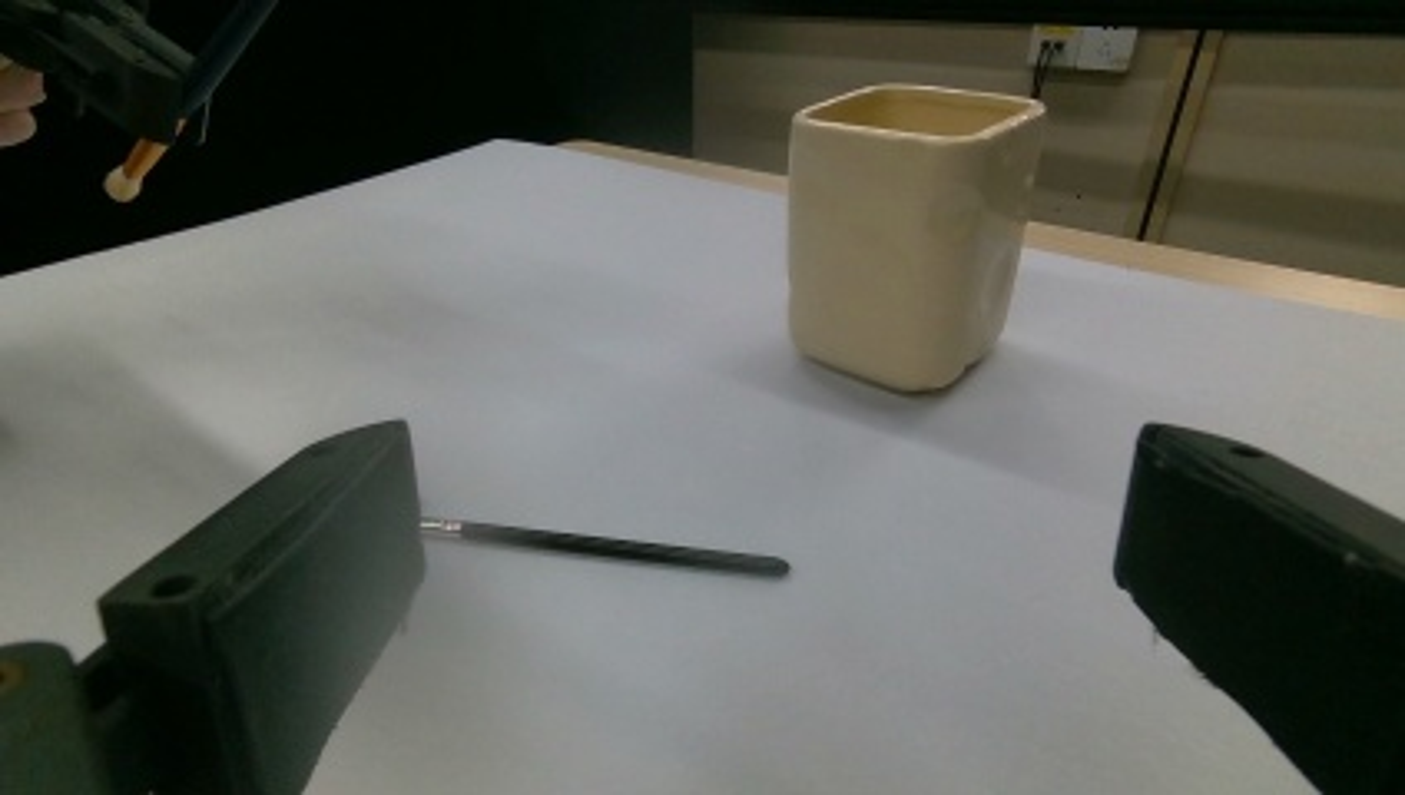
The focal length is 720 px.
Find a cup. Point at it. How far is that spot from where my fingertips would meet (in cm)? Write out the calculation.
Where the fingertips would meet: pixel (758, 450), depth ~ 11.2 cm
Cup: pixel (916, 157), depth ~ 25.2 cm
Ahead = object depth - fingertip depth = 25.2 - 11.2 = 14.0 cm
Right of the fingertips ~ 6.7 cm
Down from the fingertips ~ -9.3 cm
Distance = sqrt(ahead**2 + right**2 + down**2) = sqrt(14.0**2 + 6.7**2 + (-9.3)**2) = 18.1 cm
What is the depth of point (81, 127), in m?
0.723
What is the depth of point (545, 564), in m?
0.240
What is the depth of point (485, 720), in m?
0.193
